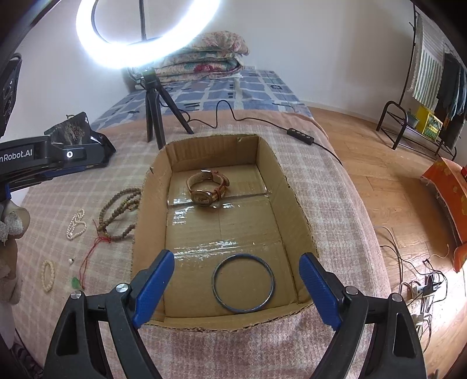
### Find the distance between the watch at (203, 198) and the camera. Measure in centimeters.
About 25.0 cm.

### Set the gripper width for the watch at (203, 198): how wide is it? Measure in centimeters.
About 5.9 cm.

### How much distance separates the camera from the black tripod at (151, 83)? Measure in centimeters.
About 25.7 cm.

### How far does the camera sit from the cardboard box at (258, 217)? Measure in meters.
About 0.248 m.

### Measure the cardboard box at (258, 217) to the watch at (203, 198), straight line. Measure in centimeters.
About 8.2 cm.

